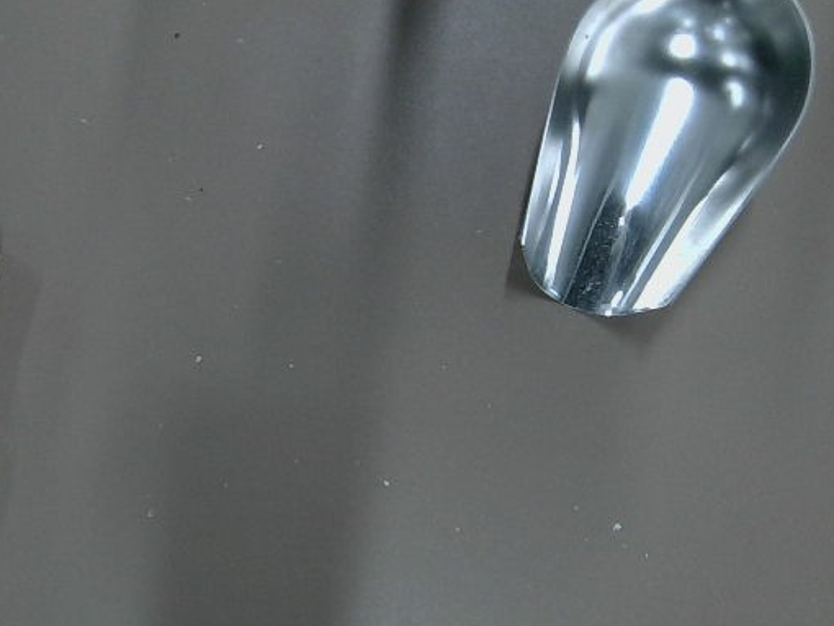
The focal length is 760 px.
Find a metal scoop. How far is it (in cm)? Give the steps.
Location: (686, 76)
Edges: (561, 68), (754, 190)
Span in the image = √((754 − 561)² + (190 − 68)²) = 228 px
Real span ≈ 9.5 cm
Depth = focal length × real span / span in the image = 760 × 9.5 / 228 = 31.7 cm
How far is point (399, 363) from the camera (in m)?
0.346
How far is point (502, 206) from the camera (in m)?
0.348
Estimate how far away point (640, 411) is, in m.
0.338
